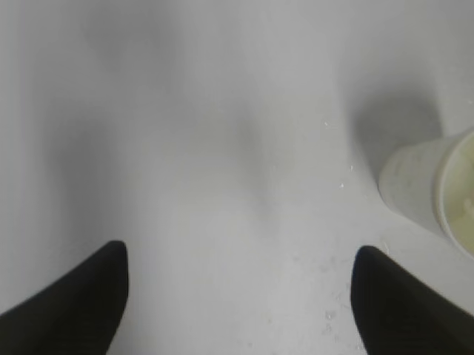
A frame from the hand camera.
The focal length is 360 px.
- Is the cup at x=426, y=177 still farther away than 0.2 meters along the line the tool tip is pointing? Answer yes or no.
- No
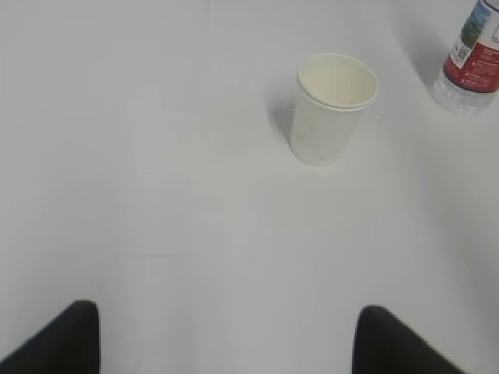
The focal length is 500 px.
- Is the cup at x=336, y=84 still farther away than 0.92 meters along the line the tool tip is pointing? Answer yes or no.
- No
